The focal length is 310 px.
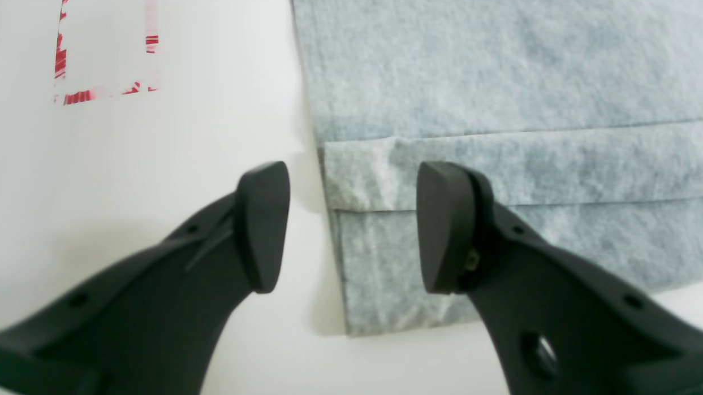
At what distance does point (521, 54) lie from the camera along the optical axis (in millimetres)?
196

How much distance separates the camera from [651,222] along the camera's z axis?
0.566 feet

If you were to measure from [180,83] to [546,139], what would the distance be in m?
0.249

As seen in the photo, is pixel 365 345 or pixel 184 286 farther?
pixel 365 345

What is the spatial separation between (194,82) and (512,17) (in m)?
0.223

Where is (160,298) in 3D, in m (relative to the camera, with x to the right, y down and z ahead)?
(-0.039, 0.021, 0.064)

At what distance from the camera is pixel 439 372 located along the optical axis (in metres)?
0.173

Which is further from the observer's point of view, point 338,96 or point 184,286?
point 338,96

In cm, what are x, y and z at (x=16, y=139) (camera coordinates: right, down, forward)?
(-25.1, -4.4, 23.3)

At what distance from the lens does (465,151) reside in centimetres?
18.8

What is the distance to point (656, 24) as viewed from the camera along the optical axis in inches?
7.47

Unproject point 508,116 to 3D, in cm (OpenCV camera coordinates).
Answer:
(9.9, -5.2, 19.2)

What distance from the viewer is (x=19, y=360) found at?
0.043m

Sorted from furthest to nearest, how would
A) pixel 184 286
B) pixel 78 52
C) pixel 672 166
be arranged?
1. pixel 78 52
2. pixel 672 166
3. pixel 184 286

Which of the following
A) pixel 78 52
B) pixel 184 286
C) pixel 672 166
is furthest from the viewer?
pixel 78 52

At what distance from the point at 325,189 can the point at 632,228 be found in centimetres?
18.4

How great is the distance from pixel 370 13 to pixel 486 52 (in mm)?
83

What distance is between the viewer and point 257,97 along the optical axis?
214 millimetres

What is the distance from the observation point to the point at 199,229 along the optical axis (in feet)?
0.263

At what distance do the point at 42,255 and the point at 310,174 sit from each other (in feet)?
0.645

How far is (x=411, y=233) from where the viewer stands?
18.5cm

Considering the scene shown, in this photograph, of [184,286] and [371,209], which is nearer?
[184,286]

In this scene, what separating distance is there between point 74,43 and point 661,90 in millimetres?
415
